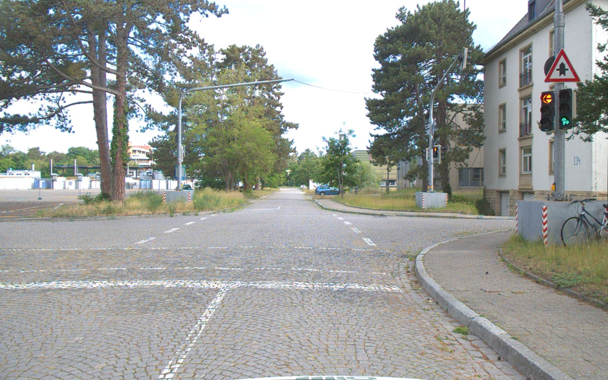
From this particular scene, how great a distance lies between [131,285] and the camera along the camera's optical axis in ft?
26.2

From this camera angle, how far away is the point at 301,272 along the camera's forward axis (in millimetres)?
9056

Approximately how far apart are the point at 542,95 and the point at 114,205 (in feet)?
92.8

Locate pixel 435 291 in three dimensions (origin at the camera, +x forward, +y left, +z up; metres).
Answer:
(7.60, -1.88, -1.48)

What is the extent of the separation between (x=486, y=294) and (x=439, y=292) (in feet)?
2.16

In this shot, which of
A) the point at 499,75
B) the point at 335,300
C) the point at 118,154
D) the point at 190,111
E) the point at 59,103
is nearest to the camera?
the point at 335,300

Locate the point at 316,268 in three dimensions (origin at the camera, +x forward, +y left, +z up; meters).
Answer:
(9.65, -0.15, -1.46)

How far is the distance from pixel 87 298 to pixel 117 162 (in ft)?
72.5

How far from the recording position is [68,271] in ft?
30.1

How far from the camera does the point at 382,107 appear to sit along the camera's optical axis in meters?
46.4

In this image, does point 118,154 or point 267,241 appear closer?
point 267,241

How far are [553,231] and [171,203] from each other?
21.0 meters

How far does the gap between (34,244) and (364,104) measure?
122 feet

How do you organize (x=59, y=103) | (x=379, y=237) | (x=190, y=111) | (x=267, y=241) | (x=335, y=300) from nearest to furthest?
(x=335, y=300) < (x=267, y=241) < (x=379, y=237) < (x=59, y=103) < (x=190, y=111)

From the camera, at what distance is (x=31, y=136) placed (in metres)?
29.6

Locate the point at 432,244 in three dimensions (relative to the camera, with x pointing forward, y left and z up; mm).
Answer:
(13938, -3362, -1500)

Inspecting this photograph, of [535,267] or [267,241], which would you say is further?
[267,241]

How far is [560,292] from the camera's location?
693 cm

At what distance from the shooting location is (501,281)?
7.82 meters

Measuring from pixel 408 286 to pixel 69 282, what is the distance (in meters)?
5.48

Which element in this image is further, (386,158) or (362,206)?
(386,158)

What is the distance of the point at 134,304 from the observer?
6705 mm

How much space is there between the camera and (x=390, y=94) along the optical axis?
1725 inches
